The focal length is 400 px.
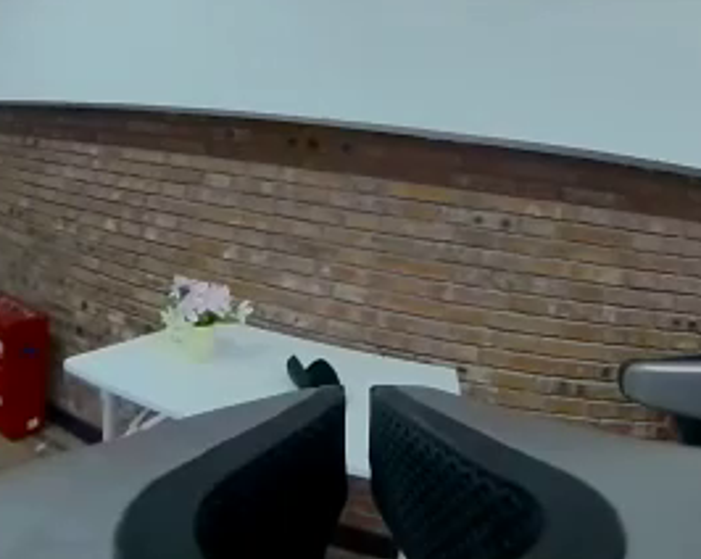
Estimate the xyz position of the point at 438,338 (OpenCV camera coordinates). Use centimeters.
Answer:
(27.0, 18.7, 123.8)

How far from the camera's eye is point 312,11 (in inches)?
43.26

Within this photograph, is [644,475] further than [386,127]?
No

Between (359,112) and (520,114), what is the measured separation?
0.466 metres

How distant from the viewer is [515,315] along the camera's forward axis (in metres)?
1.185

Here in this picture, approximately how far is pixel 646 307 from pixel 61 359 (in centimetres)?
225.0

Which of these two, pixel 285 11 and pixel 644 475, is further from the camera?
pixel 285 11

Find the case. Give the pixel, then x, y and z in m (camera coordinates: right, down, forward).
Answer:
(314, 373), at (-0.075, 0.201, 0.863)

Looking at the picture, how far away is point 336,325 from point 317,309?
0.257 feet

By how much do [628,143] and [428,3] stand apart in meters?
0.731

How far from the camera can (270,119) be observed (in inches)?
51.20

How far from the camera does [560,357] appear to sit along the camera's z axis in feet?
3.827

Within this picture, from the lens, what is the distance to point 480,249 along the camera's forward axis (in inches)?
46.92

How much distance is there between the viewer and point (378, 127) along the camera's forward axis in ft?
3.655

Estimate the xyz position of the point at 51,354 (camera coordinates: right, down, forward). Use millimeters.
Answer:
(-1339, 392, 1594)

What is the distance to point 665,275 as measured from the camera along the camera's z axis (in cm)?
107.5

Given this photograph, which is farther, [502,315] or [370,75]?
[502,315]

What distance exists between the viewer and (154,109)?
127.6 cm
